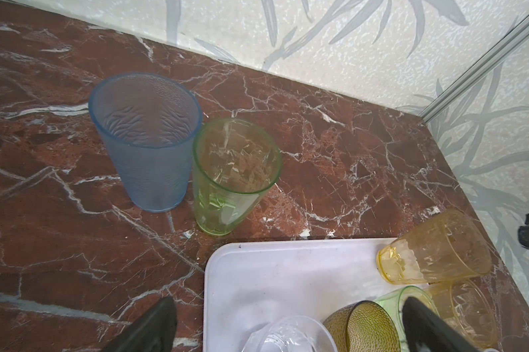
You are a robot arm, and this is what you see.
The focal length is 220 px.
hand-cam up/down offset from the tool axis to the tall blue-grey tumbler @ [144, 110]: up 46 millimeters
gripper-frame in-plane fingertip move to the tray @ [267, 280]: left 32 millimeters, down 158 millimeters
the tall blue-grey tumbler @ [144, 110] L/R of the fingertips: left
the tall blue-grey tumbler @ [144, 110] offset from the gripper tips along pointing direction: 182 millimeters
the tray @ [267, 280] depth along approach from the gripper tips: 152 millimeters
